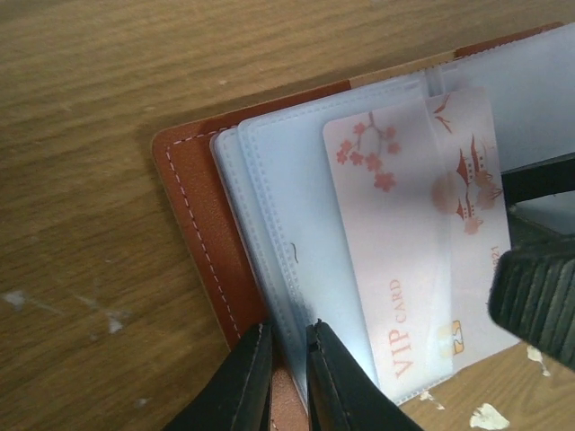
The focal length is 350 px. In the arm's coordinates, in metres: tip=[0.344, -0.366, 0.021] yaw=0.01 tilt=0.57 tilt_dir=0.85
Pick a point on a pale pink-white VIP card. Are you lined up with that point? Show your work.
Pale pink-white VIP card: at (404, 233)
Going straight down, the gripper lands at: (288, 345)
Gap right in the picture ≈ 0.034 m
Gap up in the picture ≈ 0.030 m
Picture right, in the arm's axes = (cos(yaw), sin(yaw)) = (cos(0.01), sin(0.01)) = (1.000, 0.010)
Picture up, in the arm's axes = (-sin(yaw), cos(yaw)) = (-0.010, 1.000)
Move = gap right × picture right + gap up × picture up = 0.034 × (1.000, 0.010) + 0.030 × (-0.010, 1.000) = (0.034, 0.030) m
Target = tip + move = (0.344, -0.366) + (0.034, 0.030) = (0.378, -0.336) m
Length of the move = √(0.034² + 0.030²) = 0.045 m
Lined up (within 0.02 m)? 0.045 ≥ 0.02, so no
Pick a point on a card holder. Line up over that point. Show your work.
Card holder: at (193, 206)
Going straight down, the gripper lands at: (288, 345)
Gap right in the picture ≈ -0.024 m
Gap up in the picture ≈ 0.038 m
Picture right, in the arm's axes = (cos(yaw), sin(yaw)) = (cos(0.01), sin(0.01)) = (1.000, 0.010)
Picture up, in the arm's axes = (-sin(yaw), cos(yaw)) = (-0.010, 1.000)
Move = gap right × picture right + gap up × picture up = -0.024 × (1.000, 0.010) + 0.038 × (-0.010, 1.000) = (-0.024, 0.038) m
Target = tip + move = (0.344, -0.366) + (-0.024, 0.038) = (0.320, -0.328) m
Length of the move = √((-0.024)² + 0.038²) = 0.045 m
Lined up already (within 0.02 m)? 0.045 ≥ 0.02, so no
